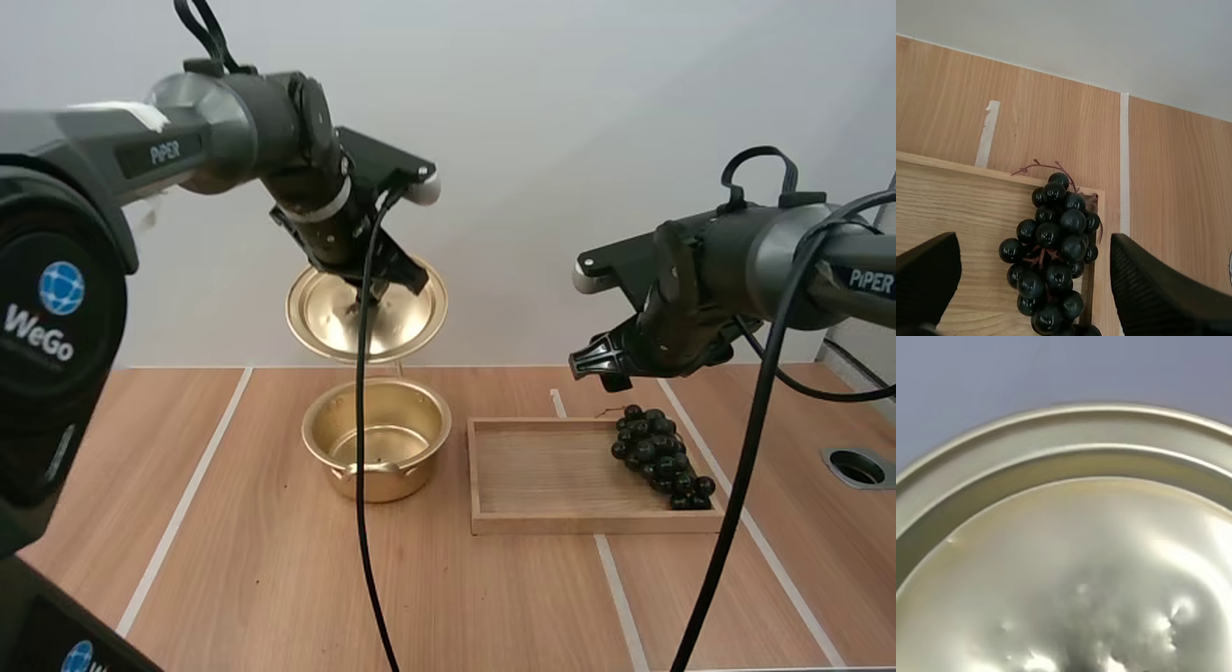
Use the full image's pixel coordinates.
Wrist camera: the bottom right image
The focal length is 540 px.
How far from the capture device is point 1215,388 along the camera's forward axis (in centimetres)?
38.1

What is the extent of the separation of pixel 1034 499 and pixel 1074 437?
0.023 m

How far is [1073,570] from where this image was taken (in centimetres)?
16.0

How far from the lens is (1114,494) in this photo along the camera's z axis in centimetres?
16.2

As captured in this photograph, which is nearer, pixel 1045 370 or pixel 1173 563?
pixel 1173 563

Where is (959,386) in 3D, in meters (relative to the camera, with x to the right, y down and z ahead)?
(-0.087, -0.100, 0.490)

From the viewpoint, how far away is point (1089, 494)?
164mm

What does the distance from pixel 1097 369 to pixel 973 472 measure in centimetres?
29.5

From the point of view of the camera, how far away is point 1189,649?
14.9 centimetres

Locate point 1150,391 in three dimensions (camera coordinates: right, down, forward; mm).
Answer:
(65, -84, 406)

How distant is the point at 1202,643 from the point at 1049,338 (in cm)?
37.6

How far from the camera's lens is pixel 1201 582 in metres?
0.152

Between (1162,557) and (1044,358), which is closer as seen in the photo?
(1162,557)

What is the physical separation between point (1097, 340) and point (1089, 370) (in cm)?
3.0

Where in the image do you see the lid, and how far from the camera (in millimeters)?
(1152,563), 156 millimeters

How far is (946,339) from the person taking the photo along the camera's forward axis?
0.523 metres

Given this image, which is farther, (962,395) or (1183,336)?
(962,395)

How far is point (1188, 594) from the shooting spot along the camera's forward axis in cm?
15.2
